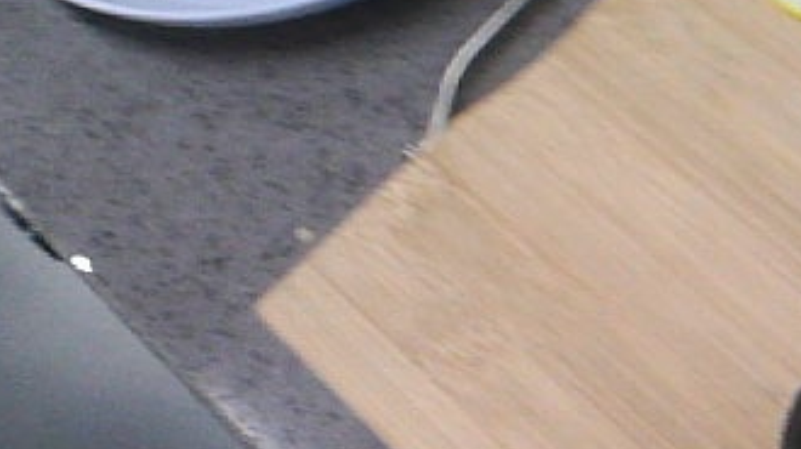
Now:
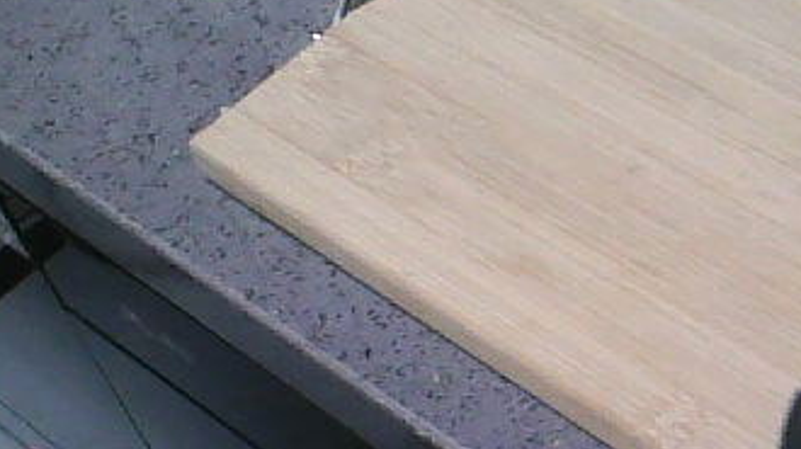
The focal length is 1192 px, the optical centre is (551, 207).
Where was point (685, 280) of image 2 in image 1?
out of view
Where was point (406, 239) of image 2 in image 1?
out of view
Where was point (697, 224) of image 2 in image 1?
out of view
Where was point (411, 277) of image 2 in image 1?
out of view
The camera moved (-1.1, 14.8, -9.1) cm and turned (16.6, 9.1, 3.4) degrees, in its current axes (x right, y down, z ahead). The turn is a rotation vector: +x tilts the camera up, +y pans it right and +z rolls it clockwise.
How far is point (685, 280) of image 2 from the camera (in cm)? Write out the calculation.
Same point in image 1: out of view, so can't triangulate
Depth ≈ 35.6 cm
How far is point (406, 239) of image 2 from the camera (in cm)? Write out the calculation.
Same point in image 1: out of view, so can't triangulate
Depth ≈ 36.7 cm
